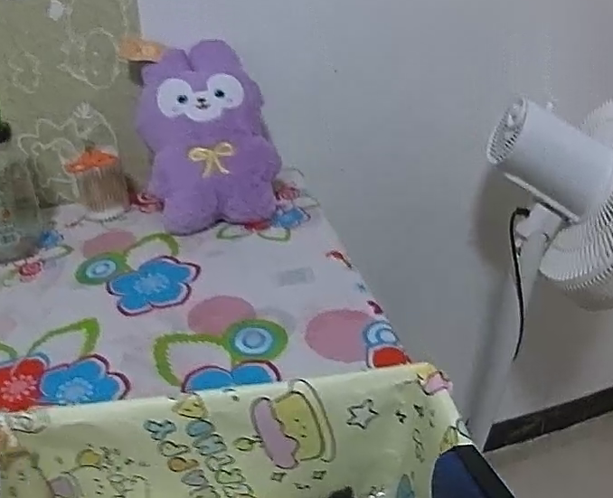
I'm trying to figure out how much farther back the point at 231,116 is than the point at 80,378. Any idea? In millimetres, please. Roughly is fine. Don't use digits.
one hundred ninety millimetres
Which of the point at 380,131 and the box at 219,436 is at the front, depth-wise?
the box at 219,436
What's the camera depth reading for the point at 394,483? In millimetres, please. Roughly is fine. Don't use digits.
two hundred forty-seven millimetres
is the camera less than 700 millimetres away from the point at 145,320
yes
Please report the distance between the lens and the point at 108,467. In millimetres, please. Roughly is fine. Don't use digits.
two hundred seventeen millimetres
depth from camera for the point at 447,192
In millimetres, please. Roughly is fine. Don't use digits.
seven hundred eighty-nine millimetres
